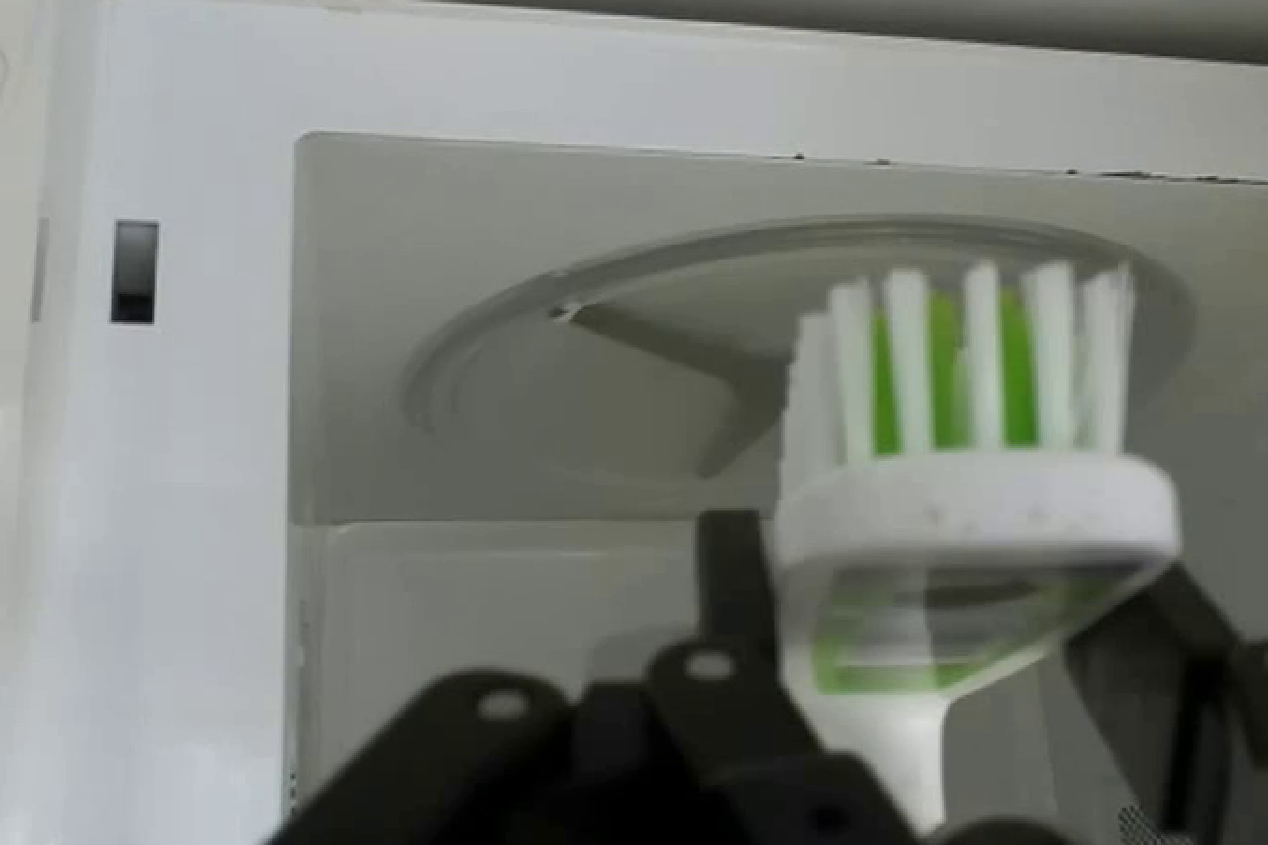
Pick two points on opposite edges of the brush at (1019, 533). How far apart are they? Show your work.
Actual span ~ 4.3 cm
Endpoints: (771, 567), (1179, 512)
Span in the image = sqrt((1179 - 771)**2 + (567 - 512)**2) = 412 px
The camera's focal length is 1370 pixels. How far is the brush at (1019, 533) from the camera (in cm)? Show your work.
Distance from the camera = focal length * actual span / span in the image = 1370 * 4.3 / 412 = 14.3 cm
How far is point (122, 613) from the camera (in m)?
0.263
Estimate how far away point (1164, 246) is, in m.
0.412
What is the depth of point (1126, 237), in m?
0.404
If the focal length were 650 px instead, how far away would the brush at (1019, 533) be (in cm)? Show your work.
Distance from the camera = focal length * actual span / span in the image = 650 * 4.3 / 412 = 6.8 cm
